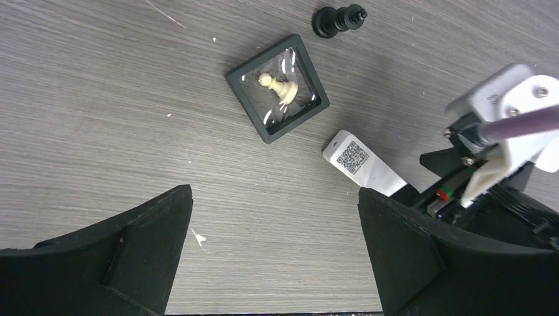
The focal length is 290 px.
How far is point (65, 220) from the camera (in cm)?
24.4
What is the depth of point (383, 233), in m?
0.114
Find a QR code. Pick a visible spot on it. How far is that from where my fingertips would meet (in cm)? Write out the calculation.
Where the fingertips would meet: at (273, 193), depth ≈ 14.9 cm
QR code: at (354, 157), depth ≈ 28.4 cm
Forward = object depth − fingertip depth = 28.4 − 14.9 = 13.5 cm
Right of the fingertips ≈ 7.8 cm
Down from the fingertips ≈ -1.9 cm
Total distance = √(forward² + right² + down²) = √(13.5² + 7.8² + (-1.9)²) = 15.7 cm
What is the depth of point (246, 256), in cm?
31.3
